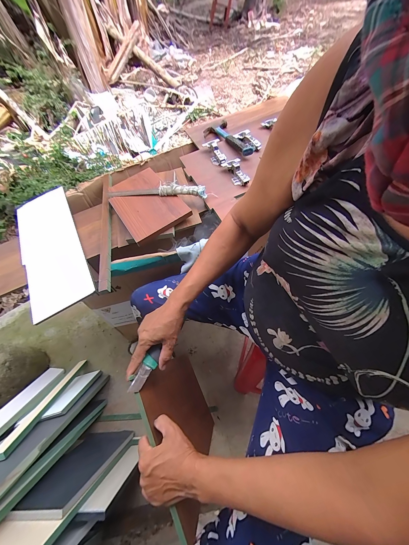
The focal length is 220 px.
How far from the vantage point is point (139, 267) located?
58.2 cm

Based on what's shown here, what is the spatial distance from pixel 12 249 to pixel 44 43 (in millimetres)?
1371

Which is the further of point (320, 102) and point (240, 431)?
point (240, 431)

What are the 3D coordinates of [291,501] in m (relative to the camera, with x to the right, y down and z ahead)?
(0.095, 0.249, 0.240)

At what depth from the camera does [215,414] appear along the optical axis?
2.644ft

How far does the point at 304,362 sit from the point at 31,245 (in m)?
0.736

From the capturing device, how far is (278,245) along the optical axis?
287 mm

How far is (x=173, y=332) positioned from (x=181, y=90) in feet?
7.572

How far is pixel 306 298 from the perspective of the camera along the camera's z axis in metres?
0.268

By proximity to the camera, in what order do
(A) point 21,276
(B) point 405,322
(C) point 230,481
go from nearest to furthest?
(B) point 405,322 < (C) point 230,481 < (A) point 21,276

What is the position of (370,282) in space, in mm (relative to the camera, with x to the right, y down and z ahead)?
(151, 9, 201)

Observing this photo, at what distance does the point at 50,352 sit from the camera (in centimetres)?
96.9

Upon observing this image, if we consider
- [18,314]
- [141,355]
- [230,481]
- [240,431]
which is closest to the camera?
[230,481]

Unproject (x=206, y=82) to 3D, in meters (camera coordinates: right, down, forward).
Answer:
(0.016, -1.822, 2.113)

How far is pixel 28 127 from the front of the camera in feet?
5.007

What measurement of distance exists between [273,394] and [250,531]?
179mm

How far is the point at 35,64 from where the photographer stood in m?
1.385

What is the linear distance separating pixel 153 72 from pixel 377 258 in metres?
2.626

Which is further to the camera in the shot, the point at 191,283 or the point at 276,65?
the point at 276,65

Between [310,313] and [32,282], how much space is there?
2.093 ft

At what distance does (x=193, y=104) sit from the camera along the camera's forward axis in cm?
188.4

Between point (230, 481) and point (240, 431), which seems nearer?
point (230, 481)

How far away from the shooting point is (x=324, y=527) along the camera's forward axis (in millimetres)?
218
